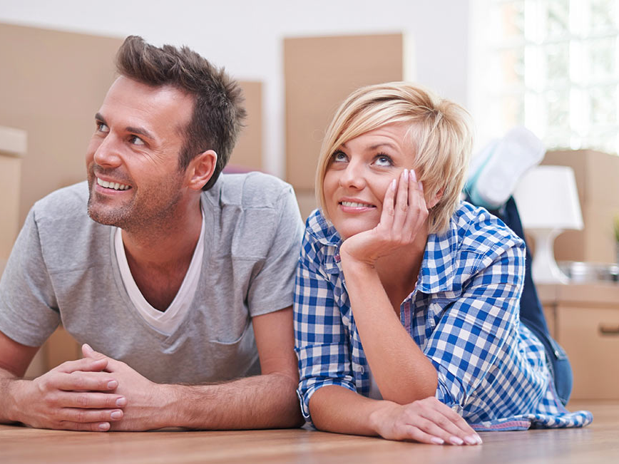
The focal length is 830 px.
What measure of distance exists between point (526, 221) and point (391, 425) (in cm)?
166

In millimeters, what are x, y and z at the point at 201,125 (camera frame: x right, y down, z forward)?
(-193, -191, 1476)

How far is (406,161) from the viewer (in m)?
1.31

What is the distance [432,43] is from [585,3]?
0.83 meters

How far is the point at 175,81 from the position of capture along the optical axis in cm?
143

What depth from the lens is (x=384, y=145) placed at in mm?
1300

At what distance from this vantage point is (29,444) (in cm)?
107

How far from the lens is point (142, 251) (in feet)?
4.83

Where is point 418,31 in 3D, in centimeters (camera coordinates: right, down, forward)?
(47, -86, 354)

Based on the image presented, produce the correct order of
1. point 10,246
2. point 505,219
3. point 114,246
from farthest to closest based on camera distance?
1. point 10,246
2. point 505,219
3. point 114,246

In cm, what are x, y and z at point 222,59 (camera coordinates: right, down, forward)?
(-36, -73, 347)

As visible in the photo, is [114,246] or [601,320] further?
[601,320]

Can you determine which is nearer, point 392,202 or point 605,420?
point 392,202

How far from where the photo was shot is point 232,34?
11.4 feet

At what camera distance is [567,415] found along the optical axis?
5.11 feet

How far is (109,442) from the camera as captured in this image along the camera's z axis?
111 cm

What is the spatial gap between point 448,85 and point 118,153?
2415 mm

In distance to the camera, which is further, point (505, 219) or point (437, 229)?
point (505, 219)

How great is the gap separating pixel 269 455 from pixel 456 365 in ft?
1.15

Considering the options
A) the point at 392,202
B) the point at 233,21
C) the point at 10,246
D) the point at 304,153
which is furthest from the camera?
the point at 233,21

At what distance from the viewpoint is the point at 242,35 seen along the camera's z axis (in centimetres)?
349

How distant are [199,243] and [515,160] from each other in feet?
2.27

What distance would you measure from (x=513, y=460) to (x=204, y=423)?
491 mm
